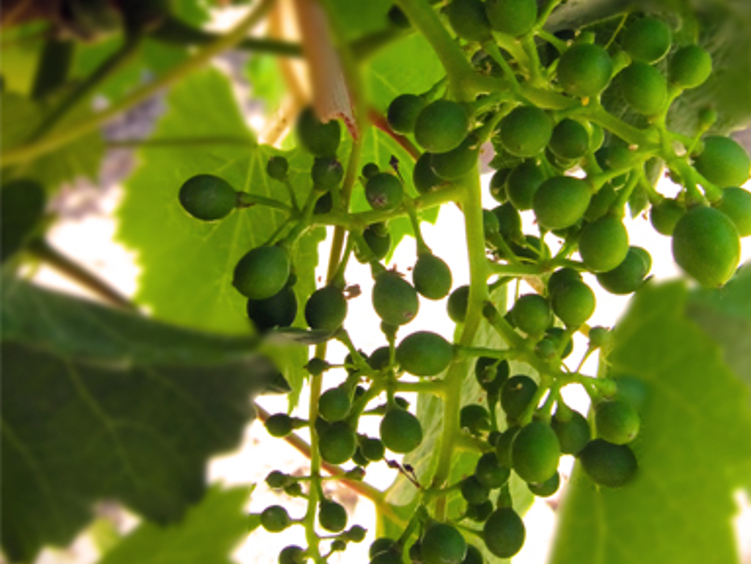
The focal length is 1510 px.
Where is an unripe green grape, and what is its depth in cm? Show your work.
Position in the image: (706, 245)
Edges: (693, 208), (720, 284)
Apparent size = sqrt((720 - 693)^2 + (284 - 208)^2) = 81 px
True size: about 1.2 cm
Distance from the camera = focal length * true size / apparent size = 1510 * 1.2 / 81 = 22.4 cm
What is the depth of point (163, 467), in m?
0.19
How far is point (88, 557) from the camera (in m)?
0.20
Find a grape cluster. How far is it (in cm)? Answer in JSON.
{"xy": [532, 331], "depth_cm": 26.8}
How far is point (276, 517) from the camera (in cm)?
29.4
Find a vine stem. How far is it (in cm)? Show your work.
Position in the image: (466, 329)
Edges: (439, 517), (478, 169)
Apparent size = sqrt((478 - 439)^2 + (517 - 169)^2) = 350 px
True size: about 6.1 cm
Distance from the camera = focal length * true size / apparent size = 1510 * 6.1 / 350 = 26.3 cm
